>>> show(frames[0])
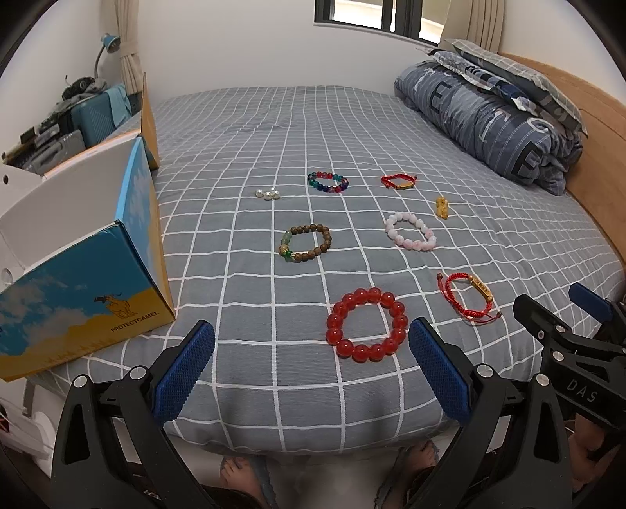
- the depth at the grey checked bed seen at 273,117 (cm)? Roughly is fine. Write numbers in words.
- Seventy-four centimetres
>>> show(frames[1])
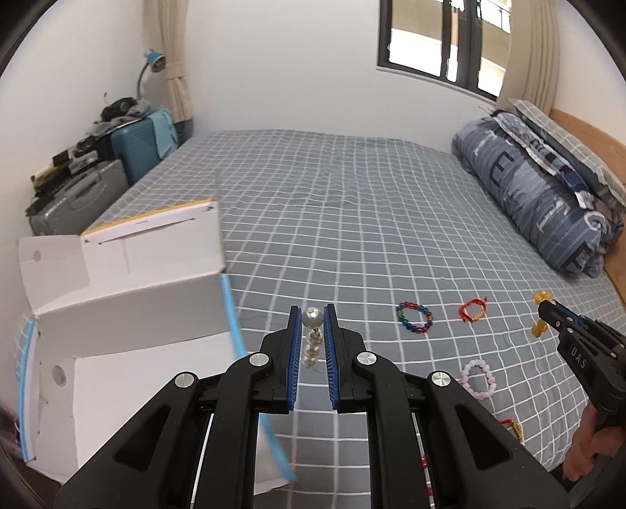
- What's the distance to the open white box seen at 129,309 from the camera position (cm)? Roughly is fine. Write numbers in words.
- Twenty-three centimetres
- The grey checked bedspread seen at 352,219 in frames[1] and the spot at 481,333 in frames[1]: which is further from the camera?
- The grey checked bedspread seen at 352,219 in frames[1]
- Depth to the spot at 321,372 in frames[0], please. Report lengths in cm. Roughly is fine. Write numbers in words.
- Seventeen centimetres
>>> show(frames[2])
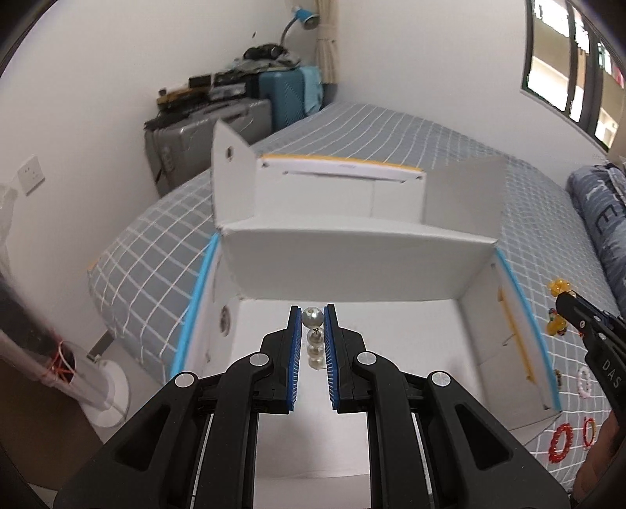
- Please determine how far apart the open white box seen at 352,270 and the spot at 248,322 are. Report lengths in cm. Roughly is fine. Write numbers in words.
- Fourteen centimetres
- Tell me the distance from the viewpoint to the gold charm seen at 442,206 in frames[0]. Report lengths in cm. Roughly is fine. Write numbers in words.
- Thirty-five centimetres
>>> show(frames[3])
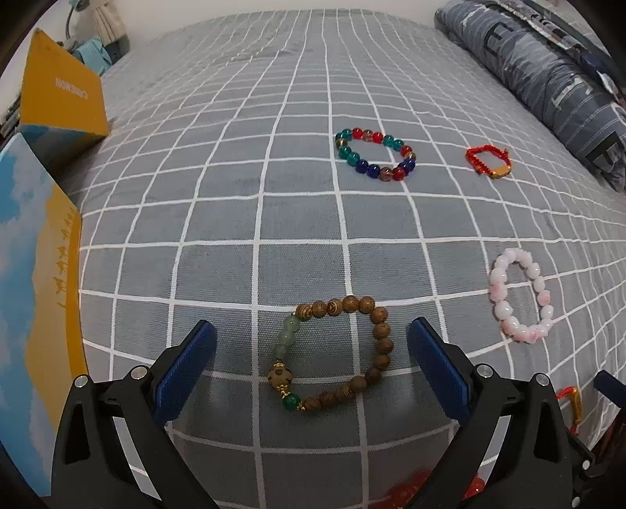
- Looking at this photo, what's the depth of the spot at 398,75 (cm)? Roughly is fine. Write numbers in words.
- Thirty-one centimetres
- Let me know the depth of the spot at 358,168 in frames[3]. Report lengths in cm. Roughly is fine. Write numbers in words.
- Sixteen centimetres
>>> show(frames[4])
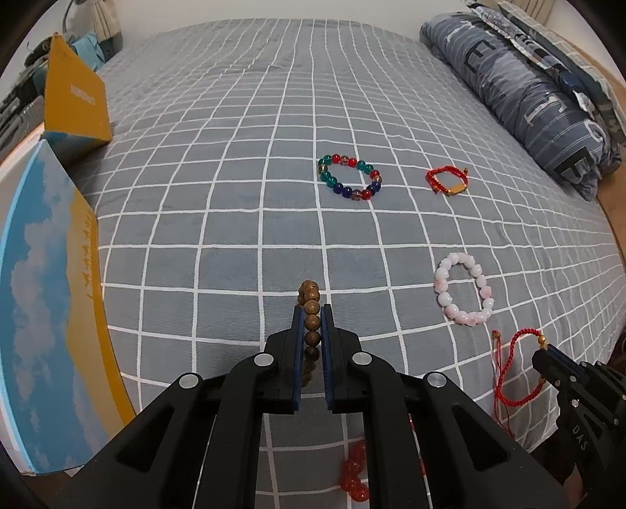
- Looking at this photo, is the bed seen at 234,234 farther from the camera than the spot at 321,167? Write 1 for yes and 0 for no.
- 0
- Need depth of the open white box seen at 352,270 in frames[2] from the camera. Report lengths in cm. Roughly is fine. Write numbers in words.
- Twenty-seven centimetres
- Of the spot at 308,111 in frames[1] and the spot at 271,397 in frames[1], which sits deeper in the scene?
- The spot at 308,111 in frames[1]
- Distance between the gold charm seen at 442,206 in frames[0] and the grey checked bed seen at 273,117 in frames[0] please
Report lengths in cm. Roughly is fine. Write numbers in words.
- Sixty-six centimetres
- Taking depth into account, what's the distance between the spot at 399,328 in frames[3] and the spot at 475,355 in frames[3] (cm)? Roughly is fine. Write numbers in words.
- Five centimetres
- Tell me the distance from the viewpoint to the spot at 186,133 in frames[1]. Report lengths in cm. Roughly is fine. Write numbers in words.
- One hundred nine centimetres
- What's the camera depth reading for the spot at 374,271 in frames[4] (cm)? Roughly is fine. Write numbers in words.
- Eighteen centimetres
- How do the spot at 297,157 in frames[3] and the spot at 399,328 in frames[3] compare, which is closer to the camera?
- The spot at 399,328 in frames[3]
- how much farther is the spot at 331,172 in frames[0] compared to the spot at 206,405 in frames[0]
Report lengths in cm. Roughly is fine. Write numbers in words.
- Twenty-six centimetres
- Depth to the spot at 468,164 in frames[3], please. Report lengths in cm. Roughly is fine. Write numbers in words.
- Eighteen centimetres
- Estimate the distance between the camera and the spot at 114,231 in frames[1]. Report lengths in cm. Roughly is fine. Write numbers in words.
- Thirty-seven centimetres
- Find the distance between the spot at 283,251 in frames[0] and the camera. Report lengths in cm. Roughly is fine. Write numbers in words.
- Twenty-five centimetres
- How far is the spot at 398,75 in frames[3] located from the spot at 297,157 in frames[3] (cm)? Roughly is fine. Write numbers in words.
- Thirty-two centimetres
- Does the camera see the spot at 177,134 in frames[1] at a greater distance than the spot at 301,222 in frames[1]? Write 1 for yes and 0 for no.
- 1
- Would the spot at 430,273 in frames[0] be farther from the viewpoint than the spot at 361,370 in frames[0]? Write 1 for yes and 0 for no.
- 1
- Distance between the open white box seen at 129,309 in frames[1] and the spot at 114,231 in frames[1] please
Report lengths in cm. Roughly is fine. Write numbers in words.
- Twenty-six centimetres
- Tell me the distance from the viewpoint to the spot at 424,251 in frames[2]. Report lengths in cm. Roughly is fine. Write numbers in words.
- Twenty-five centimetres
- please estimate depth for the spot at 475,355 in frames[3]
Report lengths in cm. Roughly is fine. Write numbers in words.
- Ten centimetres
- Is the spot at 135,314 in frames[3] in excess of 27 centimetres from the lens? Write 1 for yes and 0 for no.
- 0
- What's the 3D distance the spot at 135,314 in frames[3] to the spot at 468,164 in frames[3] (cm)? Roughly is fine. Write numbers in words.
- Twenty-eight centimetres
